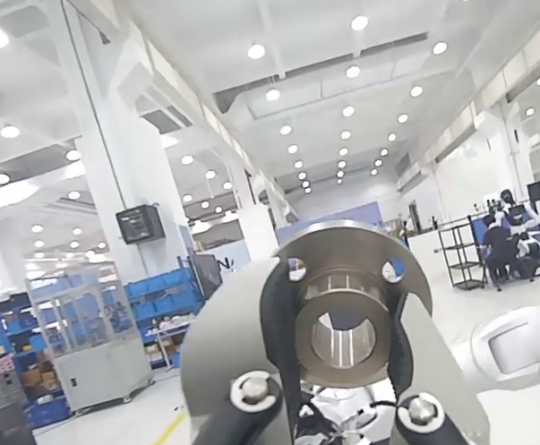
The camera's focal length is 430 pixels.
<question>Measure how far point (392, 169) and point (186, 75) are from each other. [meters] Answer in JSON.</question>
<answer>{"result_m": 3.942}</answer>
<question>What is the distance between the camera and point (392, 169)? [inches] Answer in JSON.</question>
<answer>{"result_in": 329.3}</answer>
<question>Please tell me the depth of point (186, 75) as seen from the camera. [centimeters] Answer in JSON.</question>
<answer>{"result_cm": 729.2}</answer>
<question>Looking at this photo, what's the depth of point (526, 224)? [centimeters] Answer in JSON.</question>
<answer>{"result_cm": 590.4}</answer>
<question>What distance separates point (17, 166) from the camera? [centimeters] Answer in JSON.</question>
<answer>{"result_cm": 789.7}</answer>
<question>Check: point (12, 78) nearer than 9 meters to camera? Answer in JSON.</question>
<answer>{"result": true}</answer>
